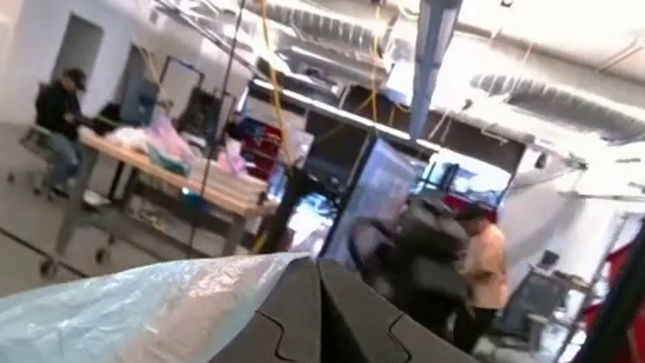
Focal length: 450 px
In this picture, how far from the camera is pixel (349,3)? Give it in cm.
approx. 430.8 cm
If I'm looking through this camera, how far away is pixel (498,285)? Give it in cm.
approx. 291.7 cm
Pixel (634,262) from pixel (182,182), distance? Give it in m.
approx. 2.123 m
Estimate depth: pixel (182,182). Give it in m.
approx. 2.399 m
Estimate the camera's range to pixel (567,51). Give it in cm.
approx. 388.2 cm
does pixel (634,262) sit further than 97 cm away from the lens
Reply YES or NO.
NO
